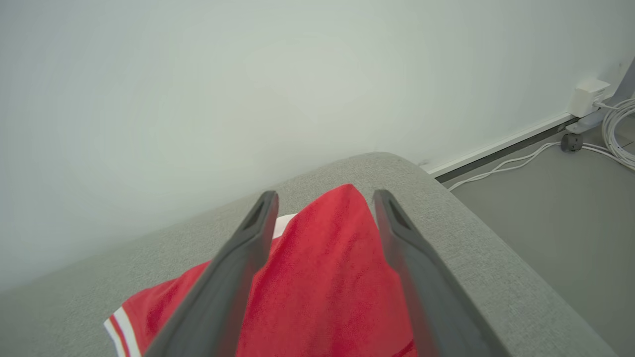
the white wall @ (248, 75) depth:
37cm
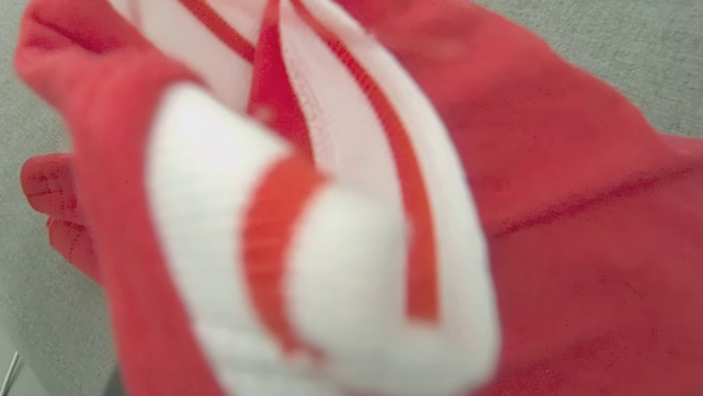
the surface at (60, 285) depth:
28cm
